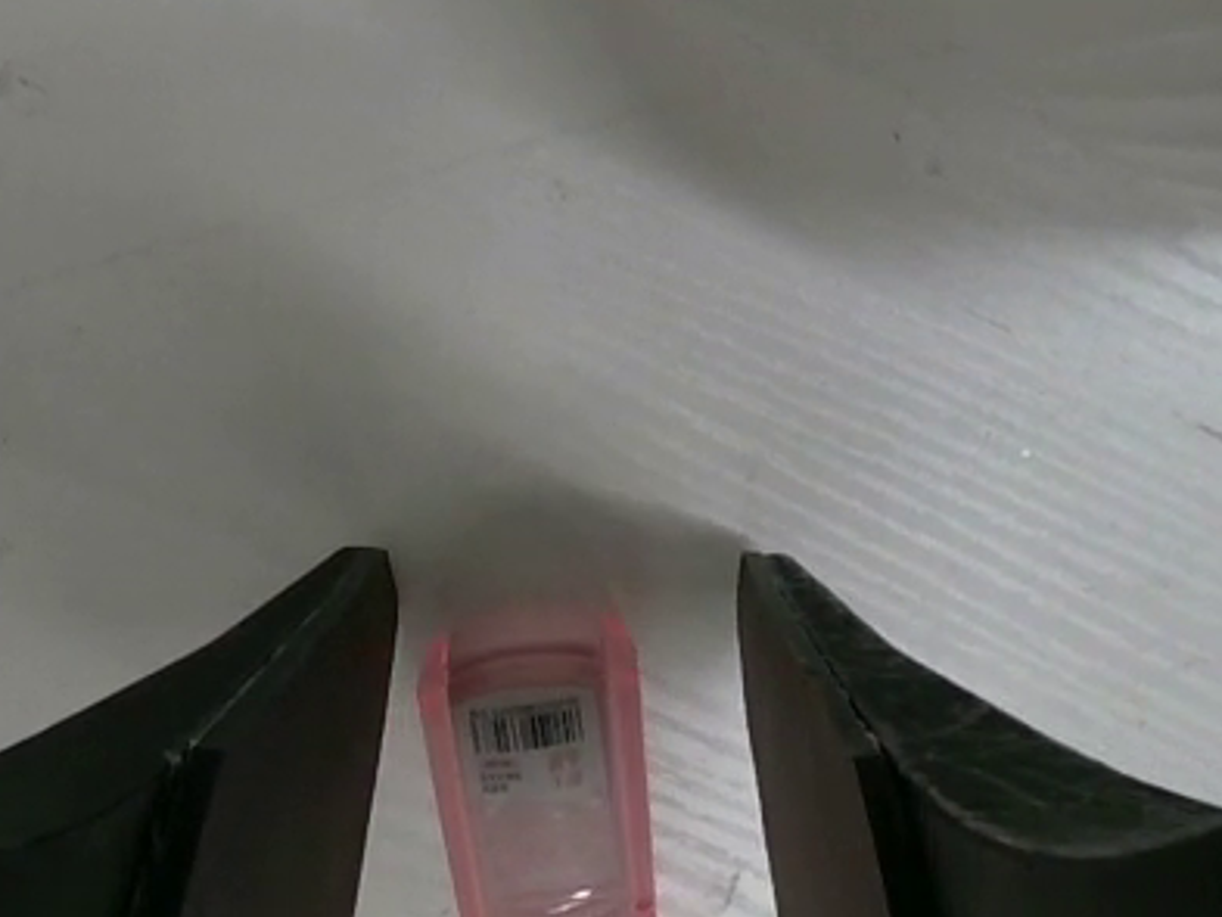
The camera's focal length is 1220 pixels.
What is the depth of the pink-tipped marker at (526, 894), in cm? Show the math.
Physical size ≈ 2.6 cm
Edge pixels: (457, 900), (652, 885)
Apparent size = sqrt((652 - 457)^2 + (900 - 885)^2) = 196 px
Depth = focal length * physical size / apparent size = 1220 * 2.6 / 196 = 16.2 cm
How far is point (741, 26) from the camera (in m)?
0.14
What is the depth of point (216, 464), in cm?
15.1
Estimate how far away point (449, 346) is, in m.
0.15
